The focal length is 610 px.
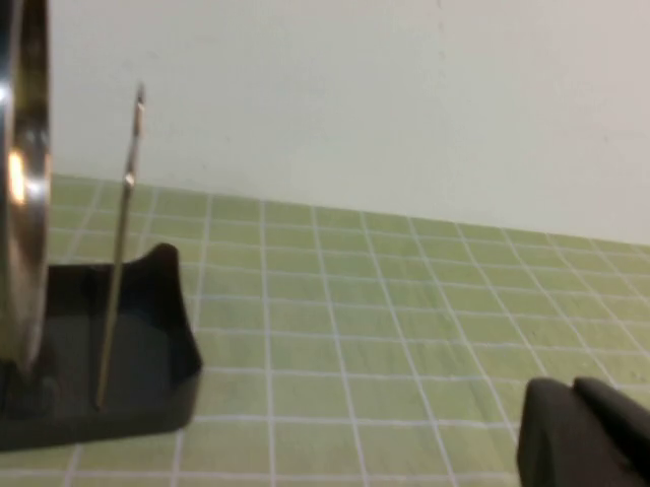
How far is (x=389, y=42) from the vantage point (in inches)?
20.77

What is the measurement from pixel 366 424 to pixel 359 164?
0.283m

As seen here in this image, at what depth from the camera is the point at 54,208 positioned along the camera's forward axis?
0.507m

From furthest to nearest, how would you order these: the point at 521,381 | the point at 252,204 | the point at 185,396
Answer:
the point at 252,204 → the point at 521,381 → the point at 185,396

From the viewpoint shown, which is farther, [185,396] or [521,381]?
[521,381]

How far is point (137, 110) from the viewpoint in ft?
1.779

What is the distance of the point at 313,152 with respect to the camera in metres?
0.568

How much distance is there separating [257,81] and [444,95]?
16.6 centimetres

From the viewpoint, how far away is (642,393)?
0.444 m

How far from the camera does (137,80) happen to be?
0.534 metres

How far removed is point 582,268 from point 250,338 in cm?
34.7

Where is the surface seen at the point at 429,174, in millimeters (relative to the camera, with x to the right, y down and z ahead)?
(101, -79, 589)

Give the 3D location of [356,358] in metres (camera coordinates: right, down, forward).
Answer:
(0.023, 0.069, 0.414)

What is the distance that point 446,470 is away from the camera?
1.147ft

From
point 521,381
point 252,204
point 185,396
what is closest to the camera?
point 185,396

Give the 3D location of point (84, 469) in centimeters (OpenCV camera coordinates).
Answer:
(-11.7, 10.4, 30.4)

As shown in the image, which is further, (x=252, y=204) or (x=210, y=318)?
(x=252, y=204)

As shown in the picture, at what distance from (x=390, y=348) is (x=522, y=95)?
279 millimetres

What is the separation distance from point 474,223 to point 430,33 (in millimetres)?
194

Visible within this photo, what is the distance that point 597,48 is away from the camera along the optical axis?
548 millimetres

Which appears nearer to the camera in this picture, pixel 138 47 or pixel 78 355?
pixel 78 355

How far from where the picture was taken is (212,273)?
466 mm

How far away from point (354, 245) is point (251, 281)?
117 mm
